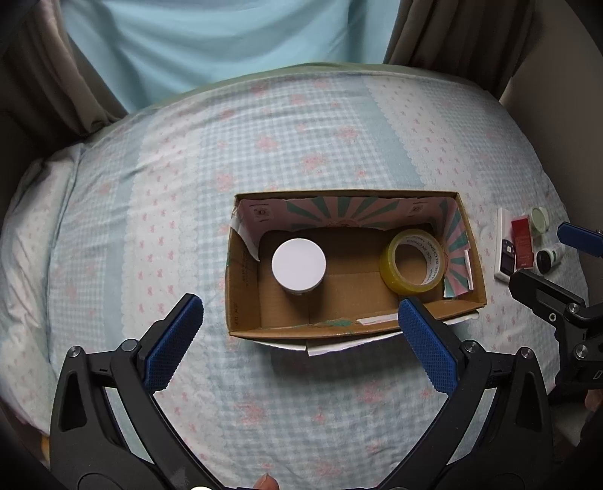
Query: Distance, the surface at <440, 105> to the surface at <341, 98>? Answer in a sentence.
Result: The straight-line distance between the surface at <440, 105> and the surface at <341, 98> is 0.298m.
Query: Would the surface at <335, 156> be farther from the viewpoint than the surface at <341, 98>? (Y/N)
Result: N
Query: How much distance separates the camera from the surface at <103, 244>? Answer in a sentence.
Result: Looking through the camera, the surface at <103, 244> is about 0.372m away.
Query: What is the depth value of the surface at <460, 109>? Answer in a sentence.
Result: The estimated depth of the surface at <460, 109> from the camera is 0.502m.
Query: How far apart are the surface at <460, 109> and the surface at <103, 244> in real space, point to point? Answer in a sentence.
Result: A string stretched from the surface at <460, 109> to the surface at <103, 244> would measure 1.003m.
